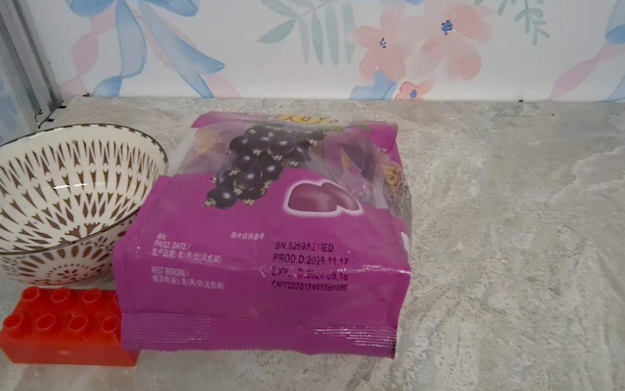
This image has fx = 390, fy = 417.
| the red building brick at [65, 325] distance from lens | 0.18 metres |
| depth gap the patterned bowl at [48, 201] vs the purple snack packet at [262, 247] | 0.08 metres |
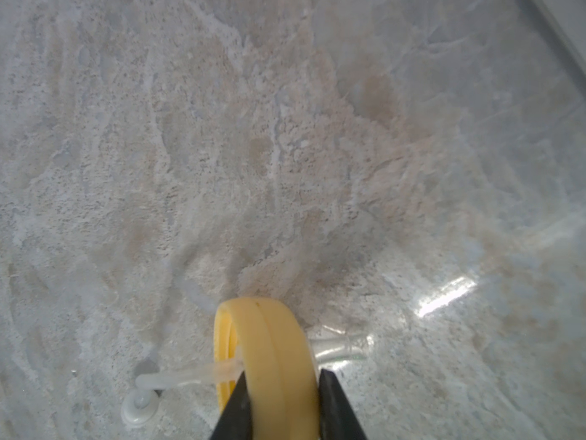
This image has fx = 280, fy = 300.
| the spot at [576, 117] distance from lens | 0.09 metres |
